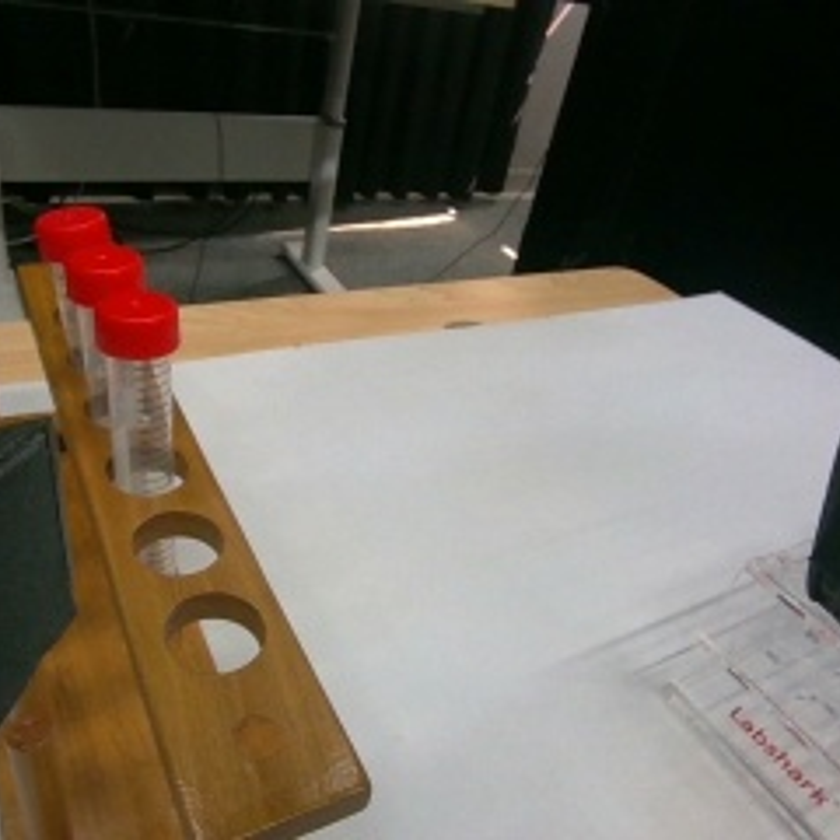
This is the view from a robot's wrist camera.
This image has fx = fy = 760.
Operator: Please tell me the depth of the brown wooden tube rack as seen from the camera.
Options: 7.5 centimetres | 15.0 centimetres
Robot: 15.0 centimetres
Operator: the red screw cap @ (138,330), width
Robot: 2.0 centimetres
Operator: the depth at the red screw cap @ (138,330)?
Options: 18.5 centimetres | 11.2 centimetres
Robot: 18.5 centimetres
